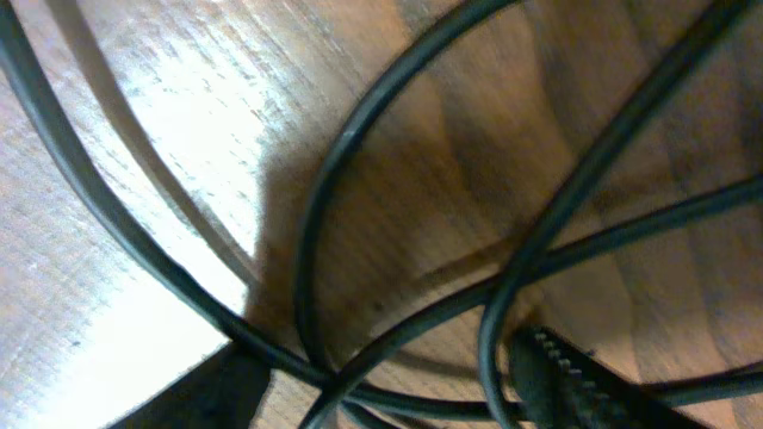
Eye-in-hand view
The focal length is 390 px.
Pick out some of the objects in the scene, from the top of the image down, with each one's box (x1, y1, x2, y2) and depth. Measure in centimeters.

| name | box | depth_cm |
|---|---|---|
| black cable | [478, 0, 753, 429] | 6.1 |
| black cable | [0, 0, 489, 419] | 6.5 |
| black cable | [305, 175, 763, 427] | 7.6 |
| black cable | [653, 372, 763, 408] | 9.8 |

